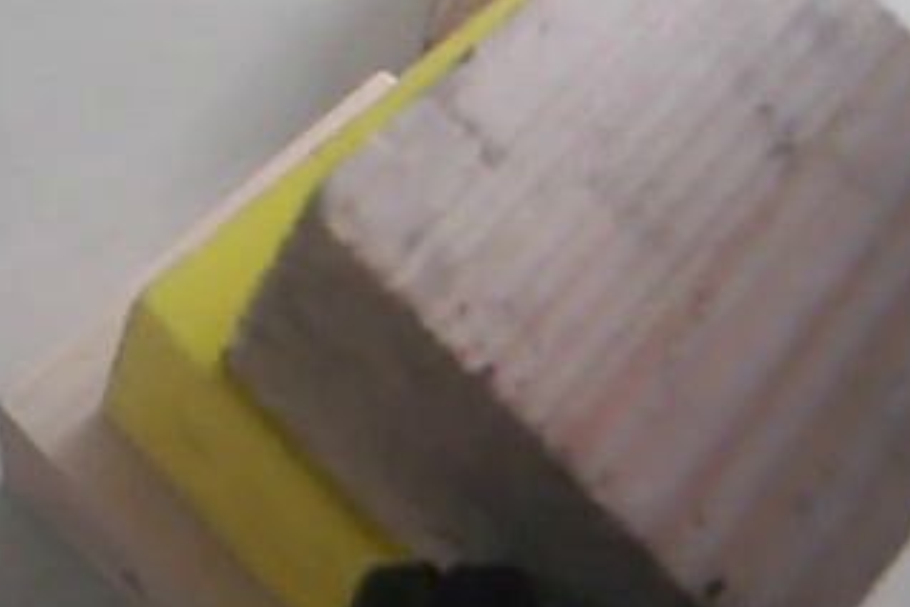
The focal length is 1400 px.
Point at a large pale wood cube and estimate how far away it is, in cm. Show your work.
Location: (671, 304)
Endpoints: (447, 81), (905, 539)
Apparent size = √((905 - 447)² + (539 - 81)²) = 648 px
Actual size ≈ 4.8 cm
Depth = focal length × actual size / apparent size = 1400 × 4.8 / 648 = 10.4 cm
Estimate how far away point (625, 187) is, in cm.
10.6
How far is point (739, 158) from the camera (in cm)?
10.9
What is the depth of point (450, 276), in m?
0.10
